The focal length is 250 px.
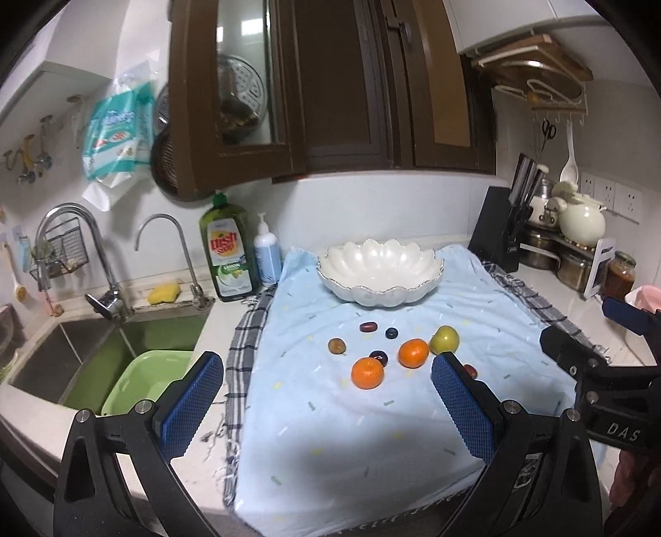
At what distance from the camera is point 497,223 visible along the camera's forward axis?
558 millimetres

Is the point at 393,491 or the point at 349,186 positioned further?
the point at 349,186

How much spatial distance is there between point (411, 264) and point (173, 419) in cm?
61.7

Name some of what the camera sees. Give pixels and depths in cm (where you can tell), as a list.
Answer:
- pump bottle (267, 252): 58.9 cm
- sink (83, 364)
- light blue cloth (351, 413): 28.6 cm
- green apple (444, 339): 34.5 cm
- white scalloped bowl (380, 271): 63.8 cm
- green basin (145, 384): 55.2 cm

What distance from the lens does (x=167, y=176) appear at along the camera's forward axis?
1.603 ft

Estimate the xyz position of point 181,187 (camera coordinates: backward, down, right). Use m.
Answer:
(-0.351, -0.155, -0.241)

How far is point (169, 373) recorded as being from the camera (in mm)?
590

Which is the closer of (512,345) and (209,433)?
(209,433)

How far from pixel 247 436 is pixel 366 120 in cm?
84.4

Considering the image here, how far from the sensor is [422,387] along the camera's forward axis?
12.31 inches

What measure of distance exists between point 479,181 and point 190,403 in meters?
0.868

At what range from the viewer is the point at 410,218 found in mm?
685

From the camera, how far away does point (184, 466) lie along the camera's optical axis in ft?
0.696

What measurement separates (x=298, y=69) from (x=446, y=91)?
0.478m

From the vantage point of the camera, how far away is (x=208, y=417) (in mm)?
289

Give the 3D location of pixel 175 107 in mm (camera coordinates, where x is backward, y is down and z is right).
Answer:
(-284, -281, -245)

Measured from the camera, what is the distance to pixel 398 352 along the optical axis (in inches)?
14.14

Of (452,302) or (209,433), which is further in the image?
(452,302)
